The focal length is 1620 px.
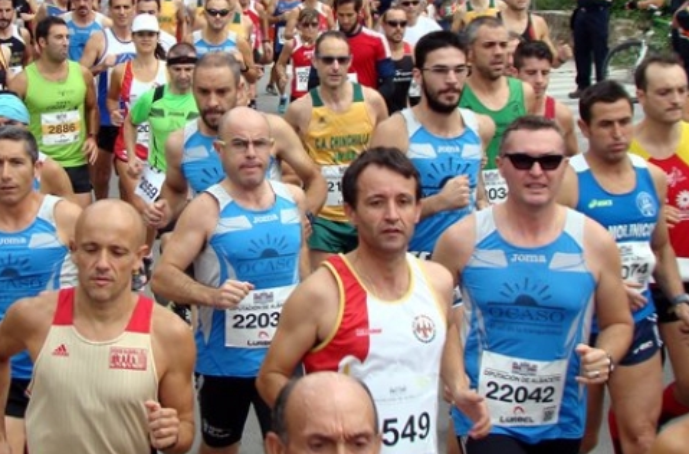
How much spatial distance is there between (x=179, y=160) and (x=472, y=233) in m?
2.80

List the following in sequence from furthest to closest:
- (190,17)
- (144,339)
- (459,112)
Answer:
(190,17) > (459,112) > (144,339)

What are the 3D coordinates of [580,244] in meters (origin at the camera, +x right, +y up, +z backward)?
(0.78, -0.06, -5.36)

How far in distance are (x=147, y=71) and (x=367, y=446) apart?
8.45 metres

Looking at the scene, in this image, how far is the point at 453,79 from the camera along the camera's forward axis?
7.53 metres

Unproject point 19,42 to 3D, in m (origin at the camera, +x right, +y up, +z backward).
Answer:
(-2.56, 1.46, -12.74)

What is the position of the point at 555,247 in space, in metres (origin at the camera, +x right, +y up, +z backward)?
(0.69, -0.07, -5.33)

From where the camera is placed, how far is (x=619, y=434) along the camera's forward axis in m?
6.39

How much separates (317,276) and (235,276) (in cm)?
136

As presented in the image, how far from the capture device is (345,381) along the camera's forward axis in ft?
10.8

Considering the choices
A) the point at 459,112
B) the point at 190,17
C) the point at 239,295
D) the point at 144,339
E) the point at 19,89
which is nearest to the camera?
the point at 144,339

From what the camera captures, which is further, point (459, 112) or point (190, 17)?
point (190, 17)

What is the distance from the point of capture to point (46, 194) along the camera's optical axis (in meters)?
6.97

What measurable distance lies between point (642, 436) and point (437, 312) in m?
1.67

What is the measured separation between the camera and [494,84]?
865cm

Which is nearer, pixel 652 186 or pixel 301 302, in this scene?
pixel 301 302

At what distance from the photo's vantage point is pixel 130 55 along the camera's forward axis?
12758 millimetres

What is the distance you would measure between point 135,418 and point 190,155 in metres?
3.26

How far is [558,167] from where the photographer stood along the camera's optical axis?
17.8 feet

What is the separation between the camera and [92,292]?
15.6ft

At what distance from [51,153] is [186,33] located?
24.3ft

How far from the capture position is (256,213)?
6.25 meters

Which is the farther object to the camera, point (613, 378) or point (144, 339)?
point (613, 378)
